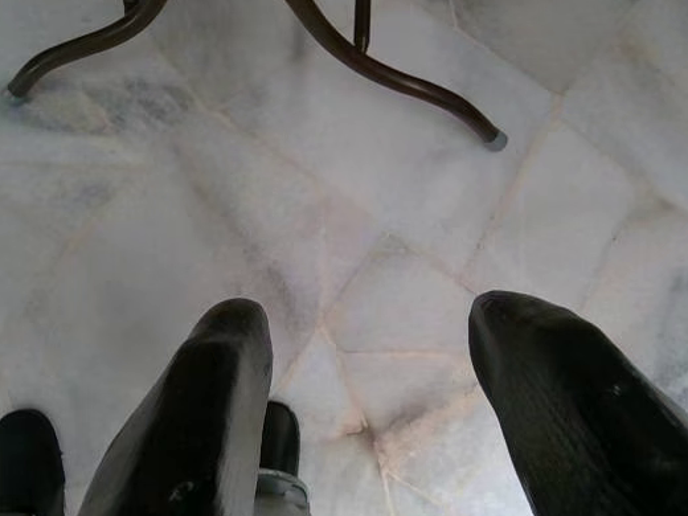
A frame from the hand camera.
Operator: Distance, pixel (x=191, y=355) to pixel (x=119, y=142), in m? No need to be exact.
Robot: 0.69 meters
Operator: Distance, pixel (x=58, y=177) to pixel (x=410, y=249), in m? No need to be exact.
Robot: 0.46 meters
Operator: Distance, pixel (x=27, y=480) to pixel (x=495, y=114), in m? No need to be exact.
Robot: 0.73 meters
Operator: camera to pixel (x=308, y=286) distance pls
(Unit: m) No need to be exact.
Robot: 0.66 meters
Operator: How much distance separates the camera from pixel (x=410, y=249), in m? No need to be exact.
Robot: 0.69 meters
